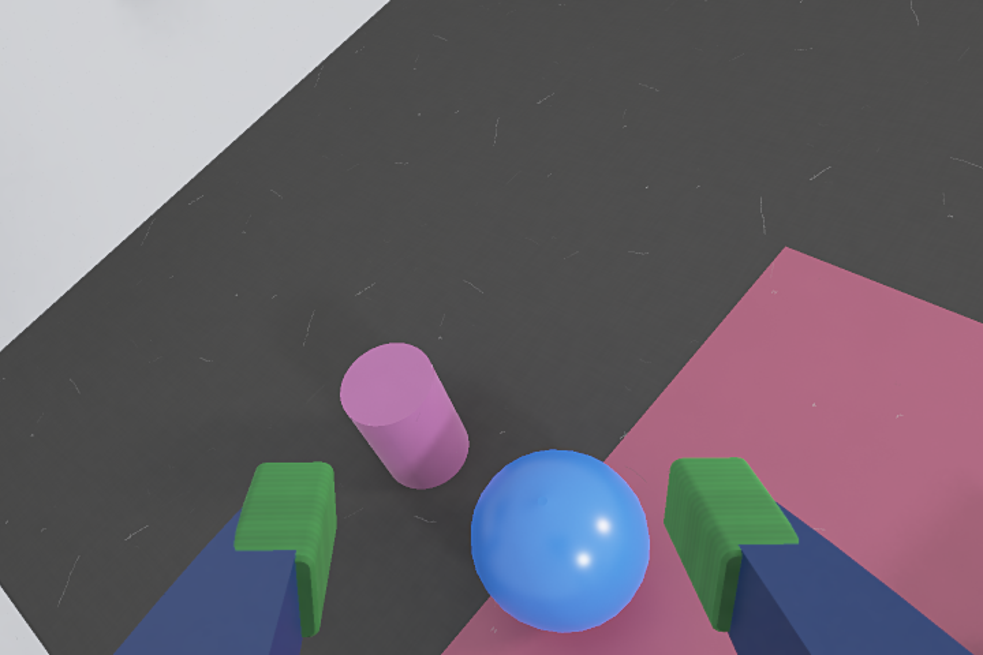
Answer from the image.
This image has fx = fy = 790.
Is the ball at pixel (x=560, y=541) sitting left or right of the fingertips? right
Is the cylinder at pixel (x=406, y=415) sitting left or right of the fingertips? left
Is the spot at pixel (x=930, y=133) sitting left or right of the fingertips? right
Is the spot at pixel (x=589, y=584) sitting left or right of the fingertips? right
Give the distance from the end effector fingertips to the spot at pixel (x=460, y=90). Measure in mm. 391 millimeters
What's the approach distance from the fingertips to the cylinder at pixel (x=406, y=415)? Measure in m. 0.152 meters
